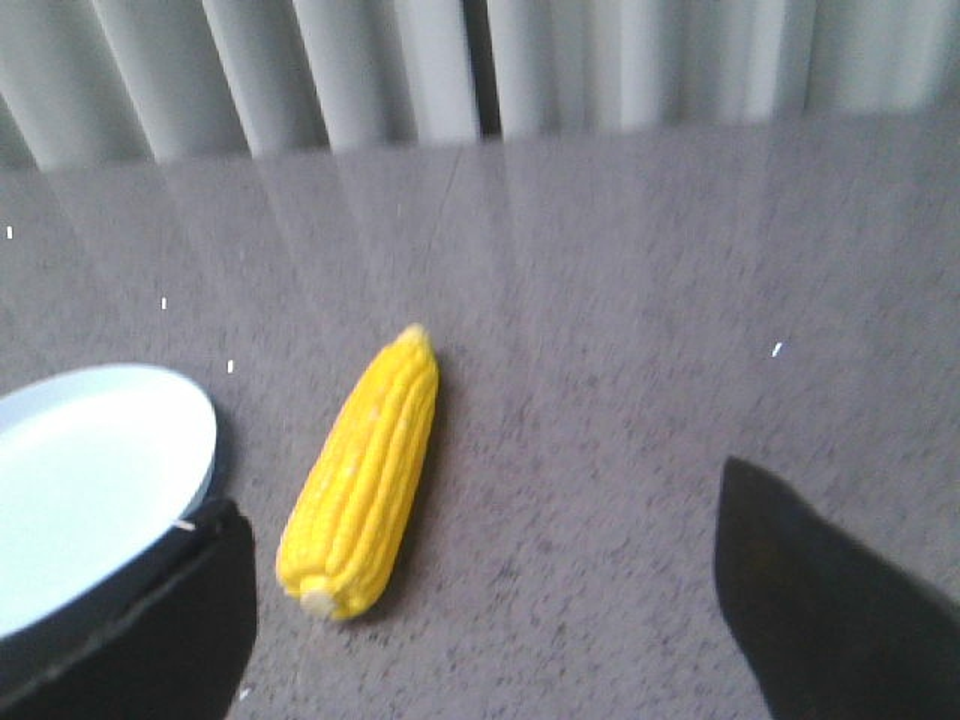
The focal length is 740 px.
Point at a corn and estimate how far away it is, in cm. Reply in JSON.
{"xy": [351, 510], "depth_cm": 31.4}
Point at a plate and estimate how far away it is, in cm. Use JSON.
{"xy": [108, 443], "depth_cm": 43.5}
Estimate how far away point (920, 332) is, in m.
0.424
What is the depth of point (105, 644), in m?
0.075
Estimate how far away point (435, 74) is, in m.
0.700
